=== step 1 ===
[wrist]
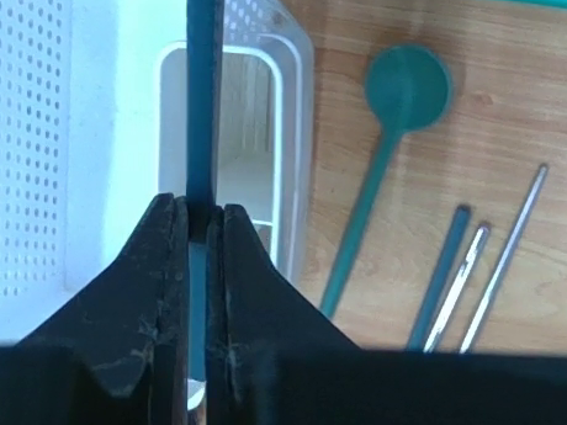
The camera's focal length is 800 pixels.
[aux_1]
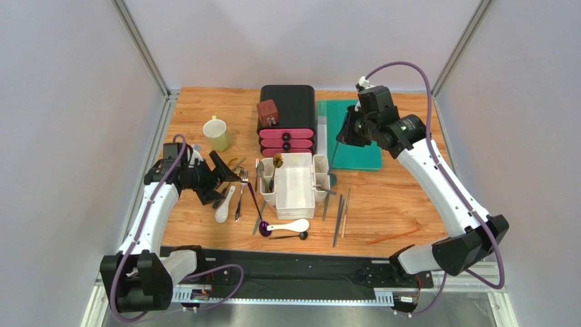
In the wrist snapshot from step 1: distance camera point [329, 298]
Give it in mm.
Approx. 427 mm
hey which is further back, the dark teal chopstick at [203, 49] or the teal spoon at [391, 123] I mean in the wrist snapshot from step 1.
The teal spoon
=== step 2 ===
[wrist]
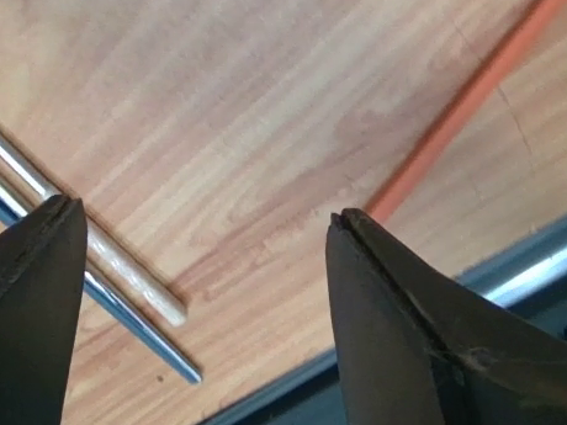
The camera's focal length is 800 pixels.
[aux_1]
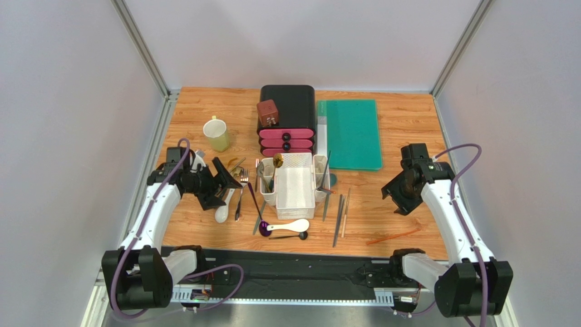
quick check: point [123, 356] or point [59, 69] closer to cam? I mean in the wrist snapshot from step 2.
Point [59, 69]
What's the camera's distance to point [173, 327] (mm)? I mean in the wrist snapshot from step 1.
Approx. 88 mm
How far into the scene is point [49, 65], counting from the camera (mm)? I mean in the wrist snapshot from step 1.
Approx. 416 mm
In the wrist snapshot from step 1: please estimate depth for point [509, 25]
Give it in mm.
Approx. 374 mm
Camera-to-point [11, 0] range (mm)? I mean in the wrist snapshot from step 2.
Approx. 241 mm
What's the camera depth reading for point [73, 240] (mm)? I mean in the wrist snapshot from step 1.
Approx. 459 mm
